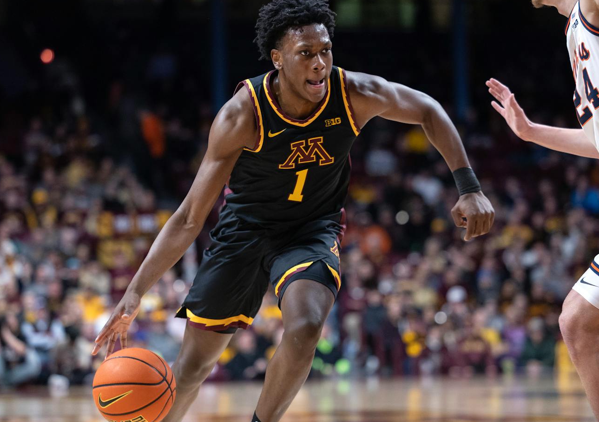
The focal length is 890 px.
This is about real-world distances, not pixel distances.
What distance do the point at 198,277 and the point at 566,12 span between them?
2274 mm

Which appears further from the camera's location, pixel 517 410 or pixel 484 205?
pixel 517 410

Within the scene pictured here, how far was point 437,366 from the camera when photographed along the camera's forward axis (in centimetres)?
1251

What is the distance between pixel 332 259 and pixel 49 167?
10.4 metres

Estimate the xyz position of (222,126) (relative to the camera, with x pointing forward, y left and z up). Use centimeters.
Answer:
(431, 37, 41)

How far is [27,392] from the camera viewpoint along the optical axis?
10705mm

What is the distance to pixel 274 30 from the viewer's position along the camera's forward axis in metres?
4.40

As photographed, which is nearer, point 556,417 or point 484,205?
point 484,205

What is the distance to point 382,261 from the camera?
13625 mm

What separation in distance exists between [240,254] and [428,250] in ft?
31.5

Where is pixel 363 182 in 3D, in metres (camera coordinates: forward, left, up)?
(15.86, -1.15, 0.50)

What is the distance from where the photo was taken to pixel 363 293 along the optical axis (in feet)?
41.0

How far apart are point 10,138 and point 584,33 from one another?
515 inches

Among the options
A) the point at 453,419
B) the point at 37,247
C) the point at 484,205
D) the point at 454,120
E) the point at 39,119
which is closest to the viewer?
the point at 484,205

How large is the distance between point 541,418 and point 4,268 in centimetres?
719

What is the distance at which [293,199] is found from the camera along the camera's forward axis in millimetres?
4614

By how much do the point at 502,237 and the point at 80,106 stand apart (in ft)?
25.6

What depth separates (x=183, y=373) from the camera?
4.71 metres

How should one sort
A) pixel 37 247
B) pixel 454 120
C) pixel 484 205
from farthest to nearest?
pixel 454 120
pixel 37 247
pixel 484 205

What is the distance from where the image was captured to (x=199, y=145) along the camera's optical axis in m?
15.9

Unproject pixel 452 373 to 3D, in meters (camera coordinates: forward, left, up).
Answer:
(12.42, -2.14, -2.28)

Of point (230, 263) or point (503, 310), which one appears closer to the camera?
point (230, 263)

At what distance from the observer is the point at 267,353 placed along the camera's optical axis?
38.6 feet
